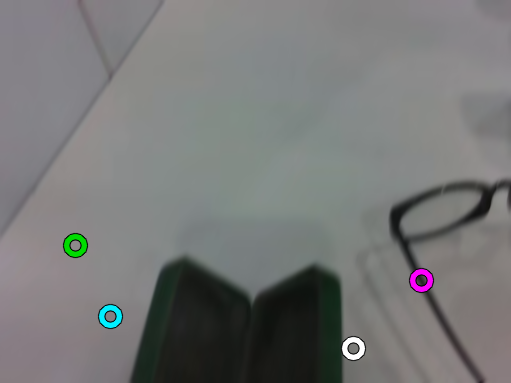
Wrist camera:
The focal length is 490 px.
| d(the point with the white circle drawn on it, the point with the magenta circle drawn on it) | 6 cm |
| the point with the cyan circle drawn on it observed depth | 31 cm |
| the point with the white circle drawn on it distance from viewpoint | 29 cm |
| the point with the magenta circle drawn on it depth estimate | 31 cm |
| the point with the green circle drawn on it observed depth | 35 cm |
